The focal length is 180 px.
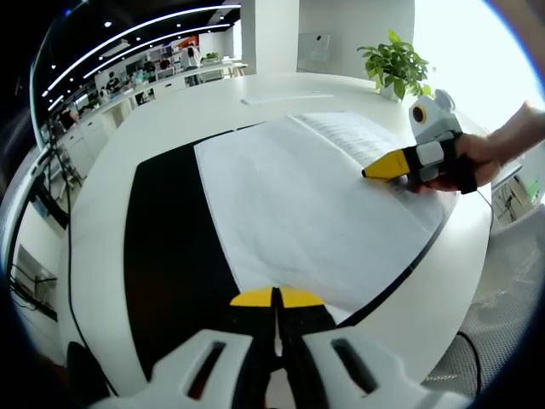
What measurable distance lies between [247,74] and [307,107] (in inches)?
110.05

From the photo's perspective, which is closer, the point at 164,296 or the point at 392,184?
the point at 164,296

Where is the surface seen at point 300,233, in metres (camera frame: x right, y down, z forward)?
(0.021, 0.025, 0.152)

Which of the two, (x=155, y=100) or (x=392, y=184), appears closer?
(x=392, y=184)

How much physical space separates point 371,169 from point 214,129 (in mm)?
273

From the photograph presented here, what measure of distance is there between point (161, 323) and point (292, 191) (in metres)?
0.175

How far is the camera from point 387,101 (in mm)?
564

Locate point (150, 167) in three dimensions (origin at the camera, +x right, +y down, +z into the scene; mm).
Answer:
(-198, -59, 230)

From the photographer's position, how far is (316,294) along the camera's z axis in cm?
11.7

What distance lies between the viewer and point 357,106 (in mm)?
434

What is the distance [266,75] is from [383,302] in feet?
3.450

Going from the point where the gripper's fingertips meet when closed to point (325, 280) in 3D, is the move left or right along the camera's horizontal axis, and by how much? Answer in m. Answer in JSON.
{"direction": "right", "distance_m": 0.035}

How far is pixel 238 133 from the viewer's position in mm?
278

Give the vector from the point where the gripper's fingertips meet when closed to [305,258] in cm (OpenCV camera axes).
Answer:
(2.0, -1.6, 2.1)

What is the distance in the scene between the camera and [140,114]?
49.3cm

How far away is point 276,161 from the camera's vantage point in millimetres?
220

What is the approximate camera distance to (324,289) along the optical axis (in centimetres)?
11.9

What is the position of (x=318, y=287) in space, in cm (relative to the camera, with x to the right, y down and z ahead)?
(3.2, 6.1, 12.0)

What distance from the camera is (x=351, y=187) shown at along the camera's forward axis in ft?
0.604

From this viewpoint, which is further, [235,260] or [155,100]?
[155,100]

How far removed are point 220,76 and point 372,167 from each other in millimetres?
4348

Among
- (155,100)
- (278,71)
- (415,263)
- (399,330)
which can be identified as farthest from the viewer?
(278,71)

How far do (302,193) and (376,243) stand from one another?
0.088m

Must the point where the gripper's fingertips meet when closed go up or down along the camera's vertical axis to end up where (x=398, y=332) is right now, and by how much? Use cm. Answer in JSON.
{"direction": "down", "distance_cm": 4.3}

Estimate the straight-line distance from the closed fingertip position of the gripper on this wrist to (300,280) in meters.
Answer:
0.018

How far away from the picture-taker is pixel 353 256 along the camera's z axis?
0.442 ft

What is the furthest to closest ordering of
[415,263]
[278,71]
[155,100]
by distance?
[278,71] > [155,100] > [415,263]
